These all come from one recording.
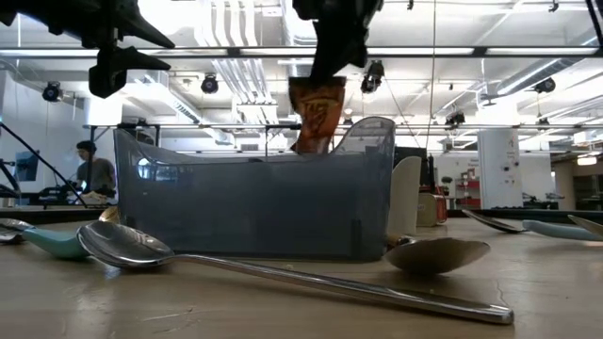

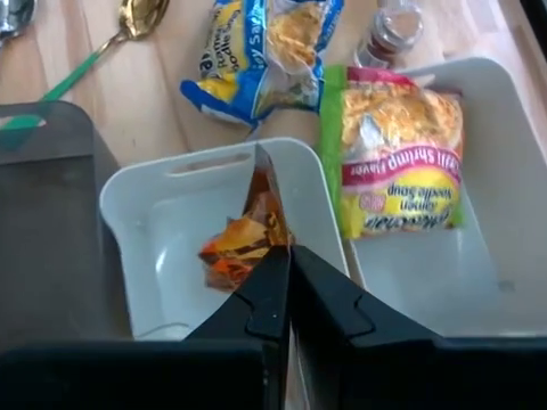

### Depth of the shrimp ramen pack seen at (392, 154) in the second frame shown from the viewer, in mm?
245 millimetres

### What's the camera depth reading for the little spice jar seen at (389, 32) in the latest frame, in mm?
285 millimetres

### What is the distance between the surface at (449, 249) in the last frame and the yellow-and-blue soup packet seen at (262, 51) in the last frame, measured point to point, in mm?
218 millimetres

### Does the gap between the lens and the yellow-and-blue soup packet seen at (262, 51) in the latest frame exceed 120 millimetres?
yes

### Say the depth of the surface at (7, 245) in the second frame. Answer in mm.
283 millimetres

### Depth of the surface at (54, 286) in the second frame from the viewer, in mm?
282 millimetres

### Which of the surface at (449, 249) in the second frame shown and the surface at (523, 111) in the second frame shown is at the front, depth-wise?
the surface at (523, 111) in the second frame shown

